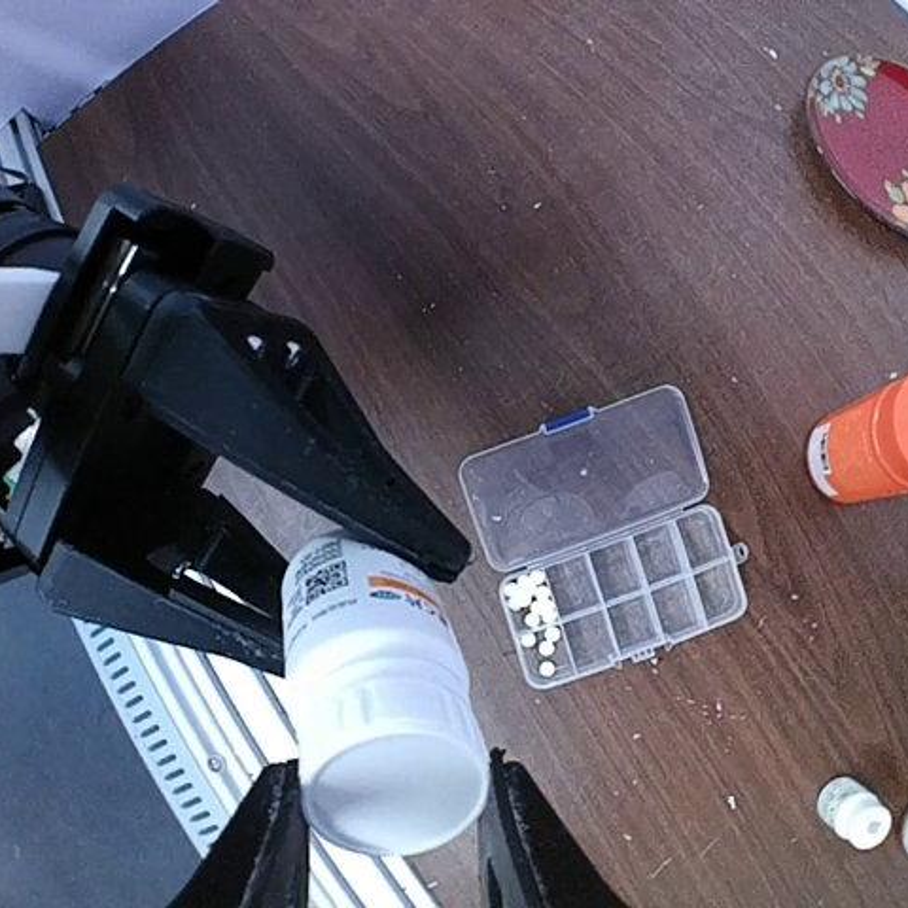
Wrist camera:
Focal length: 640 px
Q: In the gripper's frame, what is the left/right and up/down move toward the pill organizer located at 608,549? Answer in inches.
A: 4.6 right, 3.7 down
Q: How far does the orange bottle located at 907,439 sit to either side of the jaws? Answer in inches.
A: 8.7 right
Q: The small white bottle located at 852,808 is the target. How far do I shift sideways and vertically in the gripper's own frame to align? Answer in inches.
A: 9.9 right, 7.4 down
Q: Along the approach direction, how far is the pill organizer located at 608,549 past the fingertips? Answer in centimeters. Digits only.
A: 21.6
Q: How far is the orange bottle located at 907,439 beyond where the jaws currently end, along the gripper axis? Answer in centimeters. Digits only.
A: 13.3
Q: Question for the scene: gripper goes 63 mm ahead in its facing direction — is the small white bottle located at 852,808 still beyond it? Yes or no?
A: Yes.
